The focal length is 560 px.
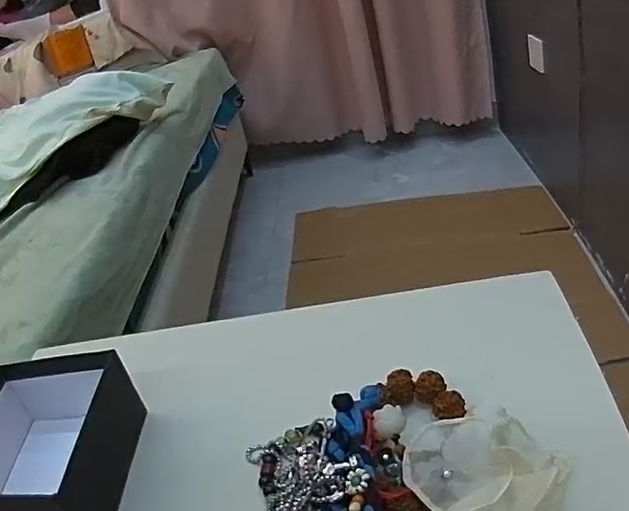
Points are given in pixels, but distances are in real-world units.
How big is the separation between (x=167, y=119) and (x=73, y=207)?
36.4cm

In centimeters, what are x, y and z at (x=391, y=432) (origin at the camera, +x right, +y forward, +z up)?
(4.1, 28.1, -9.1)

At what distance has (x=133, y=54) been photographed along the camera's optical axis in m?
1.629

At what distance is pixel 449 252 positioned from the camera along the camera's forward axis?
4.079ft

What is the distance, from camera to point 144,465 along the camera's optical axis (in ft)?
1.067

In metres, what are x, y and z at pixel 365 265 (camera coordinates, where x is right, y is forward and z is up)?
(0.113, 1.256, -0.022)

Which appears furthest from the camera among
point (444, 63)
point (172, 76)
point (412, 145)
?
point (412, 145)

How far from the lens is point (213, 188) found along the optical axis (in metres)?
1.236

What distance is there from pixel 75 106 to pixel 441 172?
40.98 inches

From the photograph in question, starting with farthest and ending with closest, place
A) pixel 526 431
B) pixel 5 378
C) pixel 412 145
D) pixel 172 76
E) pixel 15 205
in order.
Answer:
pixel 412 145
pixel 172 76
pixel 15 205
pixel 5 378
pixel 526 431

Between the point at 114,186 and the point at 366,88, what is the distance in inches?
41.19

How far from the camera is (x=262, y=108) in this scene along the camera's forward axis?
173.9cm

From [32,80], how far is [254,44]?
0.768 meters

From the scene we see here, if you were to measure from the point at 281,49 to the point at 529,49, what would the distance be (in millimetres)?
703

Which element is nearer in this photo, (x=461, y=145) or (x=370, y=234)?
(x=370, y=234)

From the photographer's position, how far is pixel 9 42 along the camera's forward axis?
197.4 cm

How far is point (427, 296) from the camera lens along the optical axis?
1.351 ft

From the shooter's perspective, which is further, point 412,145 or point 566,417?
point 412,145

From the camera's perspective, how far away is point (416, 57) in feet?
5.320

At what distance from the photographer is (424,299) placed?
0.408 metres

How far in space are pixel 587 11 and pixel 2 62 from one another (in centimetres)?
178.4

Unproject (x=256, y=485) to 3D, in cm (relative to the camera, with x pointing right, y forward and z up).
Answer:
(-3.2, 29.8, -13.0)

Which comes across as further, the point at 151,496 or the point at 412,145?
the point at 412,145
